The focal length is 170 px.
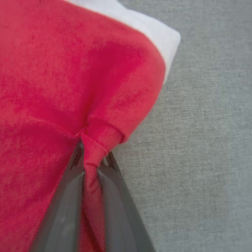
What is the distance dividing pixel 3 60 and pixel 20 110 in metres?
0.033

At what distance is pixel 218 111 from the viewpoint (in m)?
0.122

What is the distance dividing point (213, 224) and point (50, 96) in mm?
133

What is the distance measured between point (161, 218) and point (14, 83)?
126mm

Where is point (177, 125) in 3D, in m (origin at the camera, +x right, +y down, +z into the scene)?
(0.032, 0.000, 0.115)

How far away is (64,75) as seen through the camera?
105 mm

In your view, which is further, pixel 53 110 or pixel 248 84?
pixel 248 84

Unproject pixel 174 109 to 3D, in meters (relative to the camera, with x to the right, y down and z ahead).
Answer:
(0.030, -0.011, 0.116)

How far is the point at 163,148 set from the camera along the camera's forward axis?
0.112m

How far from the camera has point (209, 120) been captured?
0.393 feet

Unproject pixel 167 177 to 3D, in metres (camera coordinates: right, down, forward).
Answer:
(0.026, 0.033, 0.111)

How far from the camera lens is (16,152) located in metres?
0.092

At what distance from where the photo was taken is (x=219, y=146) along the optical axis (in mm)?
119

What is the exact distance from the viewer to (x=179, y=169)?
11.3 centimetres

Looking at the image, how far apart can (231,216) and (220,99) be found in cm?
7.7

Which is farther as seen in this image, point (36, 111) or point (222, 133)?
point (222, 133)

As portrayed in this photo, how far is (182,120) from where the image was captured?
116 millimetres

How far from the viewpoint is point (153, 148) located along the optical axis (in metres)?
0.111

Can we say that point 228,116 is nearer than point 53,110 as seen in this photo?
No

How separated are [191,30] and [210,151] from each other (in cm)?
8.2
